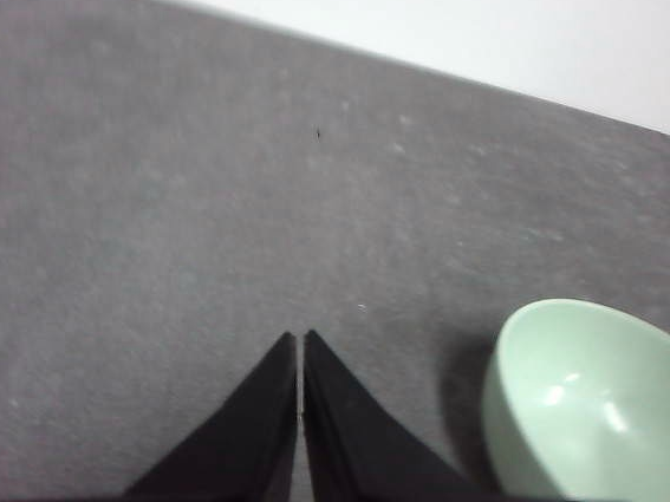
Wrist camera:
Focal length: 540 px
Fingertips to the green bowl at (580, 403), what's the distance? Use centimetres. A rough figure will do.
23 centimeters
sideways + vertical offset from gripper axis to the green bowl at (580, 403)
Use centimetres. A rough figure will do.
right 15 centimeters and down 12 centimeters
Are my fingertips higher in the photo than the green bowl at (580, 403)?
yes
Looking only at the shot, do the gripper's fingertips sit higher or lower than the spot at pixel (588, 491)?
higher
